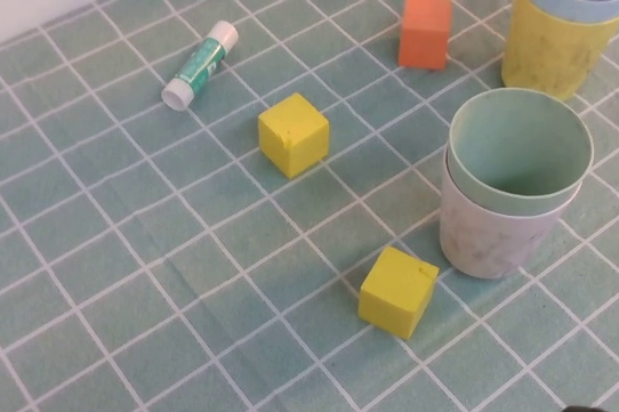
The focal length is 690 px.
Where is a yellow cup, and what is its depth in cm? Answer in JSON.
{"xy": [553, 51], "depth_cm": 46.9}
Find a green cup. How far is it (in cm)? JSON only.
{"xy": [520, 147], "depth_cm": 41.7}
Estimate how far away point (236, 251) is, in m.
0.453
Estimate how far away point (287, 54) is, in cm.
55.0
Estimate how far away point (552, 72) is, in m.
0.486
